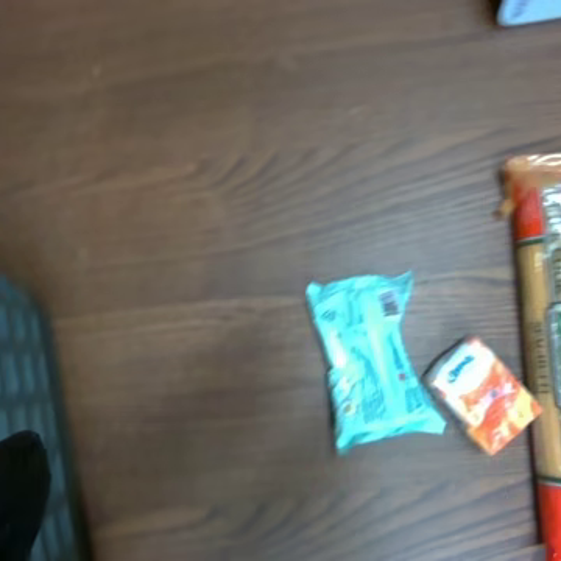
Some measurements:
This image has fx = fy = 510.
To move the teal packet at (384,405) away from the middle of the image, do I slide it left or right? Right.
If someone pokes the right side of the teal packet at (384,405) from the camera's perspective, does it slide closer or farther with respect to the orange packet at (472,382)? Farther.
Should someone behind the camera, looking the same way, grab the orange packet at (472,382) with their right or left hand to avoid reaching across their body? Right.
